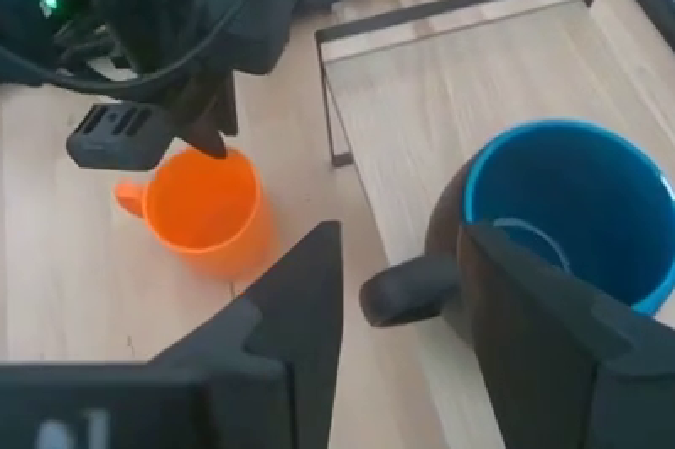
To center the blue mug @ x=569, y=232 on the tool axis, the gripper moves 10cm to the right and 7cm down.
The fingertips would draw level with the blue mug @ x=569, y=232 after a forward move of 15cm.
